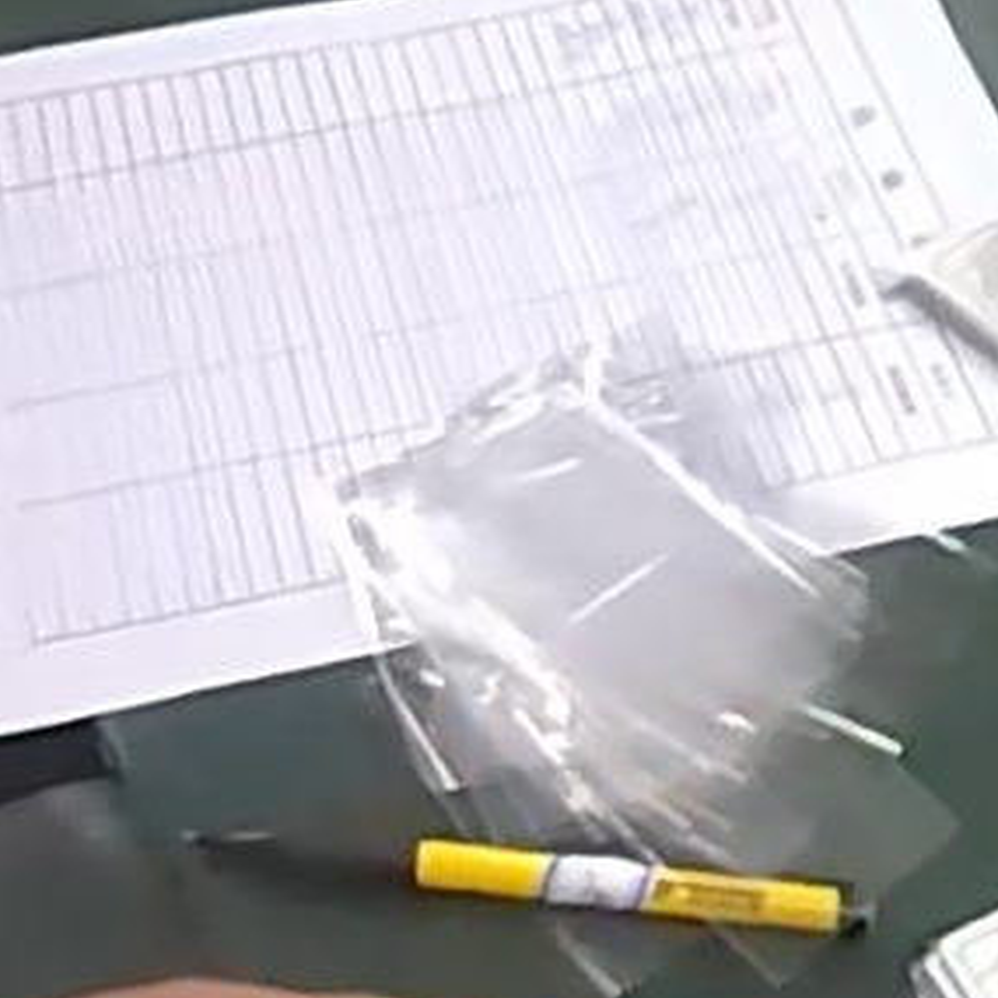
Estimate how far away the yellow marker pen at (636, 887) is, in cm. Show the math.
Edge pixels: (409, 861), (863, 915)
Real size parallel to the image plane ≈ 9.2 cm
Size in pixels = √((863 - 409)² + (915 - 861)²) = 457 px
Focal length ≈ 2080 px
Depth = focal length × real size / size in pixels = 2080 × 9.2 / 457 = 41.9 cm
